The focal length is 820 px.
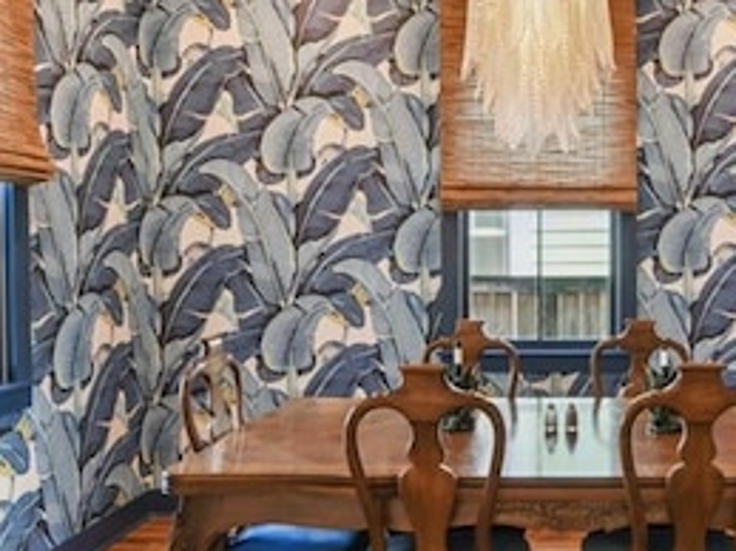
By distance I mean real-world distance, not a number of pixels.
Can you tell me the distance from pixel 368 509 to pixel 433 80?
2.47 meters

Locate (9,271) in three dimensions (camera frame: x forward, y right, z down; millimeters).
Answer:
(3313, -1234, -19)

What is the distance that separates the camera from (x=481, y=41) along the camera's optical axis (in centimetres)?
233

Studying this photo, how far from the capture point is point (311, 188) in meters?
4.09

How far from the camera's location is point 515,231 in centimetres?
402

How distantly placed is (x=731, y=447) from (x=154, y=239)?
9.76ft

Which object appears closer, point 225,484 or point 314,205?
point 225,484

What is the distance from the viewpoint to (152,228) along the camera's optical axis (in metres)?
4.23

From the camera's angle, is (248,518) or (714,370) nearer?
(714,370)

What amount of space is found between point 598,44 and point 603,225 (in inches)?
69.5

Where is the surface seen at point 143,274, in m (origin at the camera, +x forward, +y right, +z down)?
(4.18, -1.00, -0.01)

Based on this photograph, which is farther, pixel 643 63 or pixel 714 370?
pixel 643 63

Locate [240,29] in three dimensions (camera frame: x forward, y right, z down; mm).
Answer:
(4128, -563, -1177)

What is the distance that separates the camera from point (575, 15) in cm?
224

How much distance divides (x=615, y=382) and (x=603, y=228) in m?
0.76

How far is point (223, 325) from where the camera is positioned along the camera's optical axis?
4189 millimetres

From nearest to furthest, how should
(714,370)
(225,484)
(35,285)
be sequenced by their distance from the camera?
(714,370)
(225,484)
(35,285)

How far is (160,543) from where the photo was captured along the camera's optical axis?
3.88 m

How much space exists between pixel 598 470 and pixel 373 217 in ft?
7.30

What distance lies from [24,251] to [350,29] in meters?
1.72

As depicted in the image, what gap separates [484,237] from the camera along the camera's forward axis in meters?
4.04

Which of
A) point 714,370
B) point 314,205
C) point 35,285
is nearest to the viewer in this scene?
point 714,370

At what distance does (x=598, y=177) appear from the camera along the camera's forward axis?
12.3 feet
